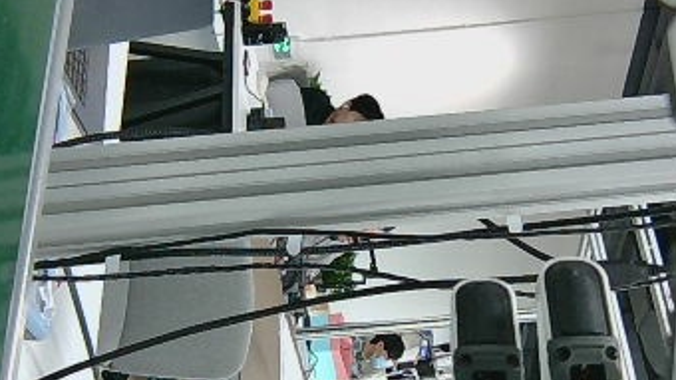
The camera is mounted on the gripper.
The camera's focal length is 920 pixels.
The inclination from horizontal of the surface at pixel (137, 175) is 85 deg.
